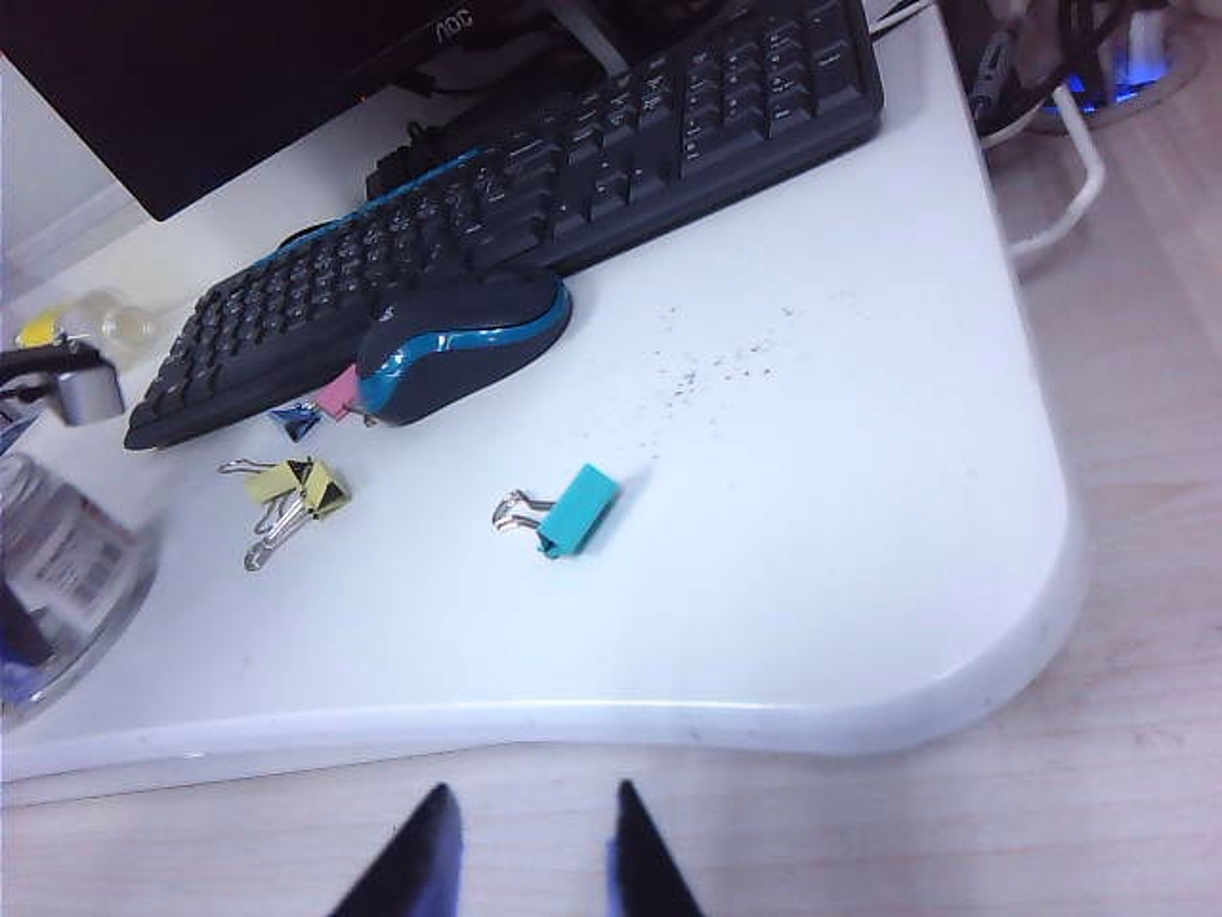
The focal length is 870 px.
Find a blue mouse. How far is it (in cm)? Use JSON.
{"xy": [443, 342], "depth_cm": 33.9}
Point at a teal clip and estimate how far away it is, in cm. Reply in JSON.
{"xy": [587, 497], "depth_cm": 24.7}
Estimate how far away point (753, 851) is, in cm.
22.1
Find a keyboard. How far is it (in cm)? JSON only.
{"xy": [760, 96], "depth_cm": 35.8}
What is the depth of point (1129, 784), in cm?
19.2
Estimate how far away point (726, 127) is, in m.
0.355
